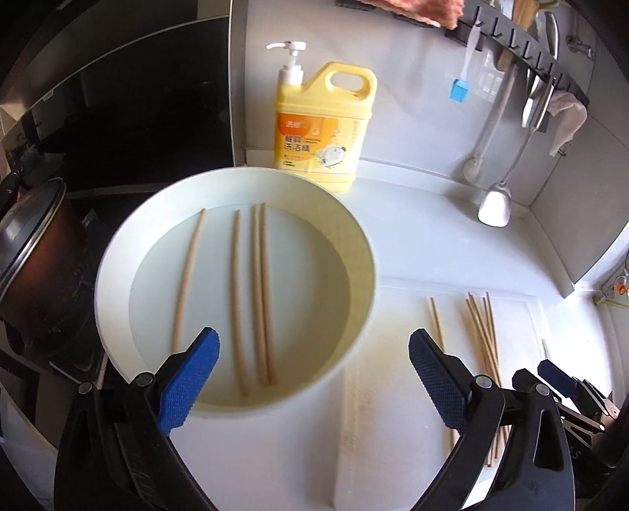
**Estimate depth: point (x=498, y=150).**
approx. 365mm

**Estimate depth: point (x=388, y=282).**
approx. 291mm

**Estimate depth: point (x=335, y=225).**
approx. 286mm

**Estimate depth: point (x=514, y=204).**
approx. 459mm

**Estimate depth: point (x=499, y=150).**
approx. 364mm

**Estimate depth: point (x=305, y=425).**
approx. 191mm

